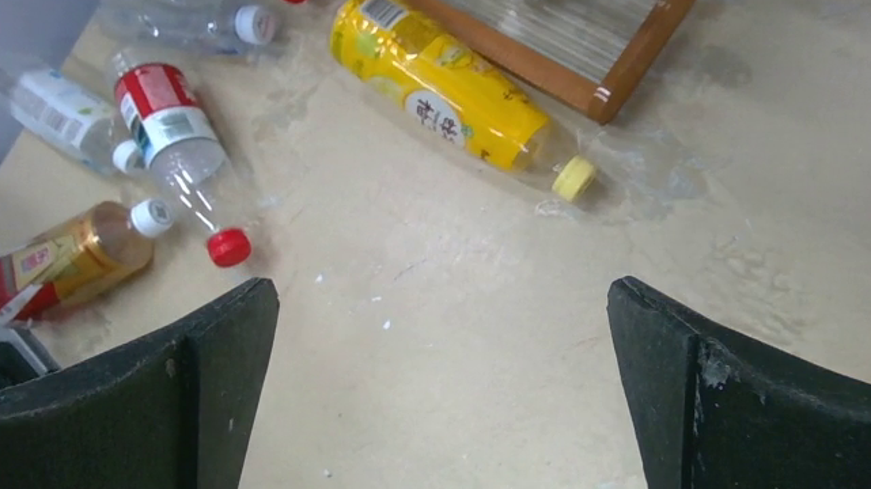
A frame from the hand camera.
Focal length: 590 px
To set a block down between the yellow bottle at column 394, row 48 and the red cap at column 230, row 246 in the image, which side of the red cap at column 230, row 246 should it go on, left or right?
right
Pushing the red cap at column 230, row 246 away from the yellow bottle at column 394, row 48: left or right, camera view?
left
